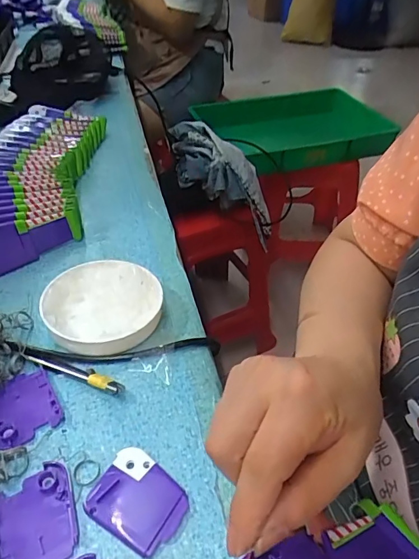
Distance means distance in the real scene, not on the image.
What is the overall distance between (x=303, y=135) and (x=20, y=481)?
1.325 m

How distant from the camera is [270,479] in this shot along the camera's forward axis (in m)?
0.192

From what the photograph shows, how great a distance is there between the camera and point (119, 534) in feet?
0.913

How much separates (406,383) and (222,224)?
28.32 inches

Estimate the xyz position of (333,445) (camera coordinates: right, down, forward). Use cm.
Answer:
(6.0, 8.1, 21.3)

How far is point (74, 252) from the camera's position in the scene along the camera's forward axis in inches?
19.01

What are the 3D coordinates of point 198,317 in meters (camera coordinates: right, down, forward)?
(-0.011, 0.036, 0.420)

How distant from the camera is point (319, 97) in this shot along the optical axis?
142.9cm

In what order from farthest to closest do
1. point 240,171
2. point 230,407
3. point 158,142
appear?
point 158,142 → point 240,171 → point 230,407

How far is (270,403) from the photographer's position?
0.672 ft

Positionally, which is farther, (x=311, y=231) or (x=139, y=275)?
(x=311, y=231)

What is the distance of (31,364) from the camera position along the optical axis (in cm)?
36.7

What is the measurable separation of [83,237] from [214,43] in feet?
3.713

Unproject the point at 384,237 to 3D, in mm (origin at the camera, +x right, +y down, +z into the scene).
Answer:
(140, -34, 351)

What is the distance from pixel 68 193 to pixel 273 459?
40.5 centimetres

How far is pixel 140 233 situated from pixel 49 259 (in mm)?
108

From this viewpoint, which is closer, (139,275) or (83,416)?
(83,416)

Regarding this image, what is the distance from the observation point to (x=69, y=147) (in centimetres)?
60.4

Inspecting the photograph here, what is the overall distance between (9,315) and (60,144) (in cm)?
30.3

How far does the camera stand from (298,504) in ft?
0.656

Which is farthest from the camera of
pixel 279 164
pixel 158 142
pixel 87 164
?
pixel 158 142

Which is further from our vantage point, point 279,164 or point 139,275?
point 279,164

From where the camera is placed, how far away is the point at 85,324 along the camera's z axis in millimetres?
399
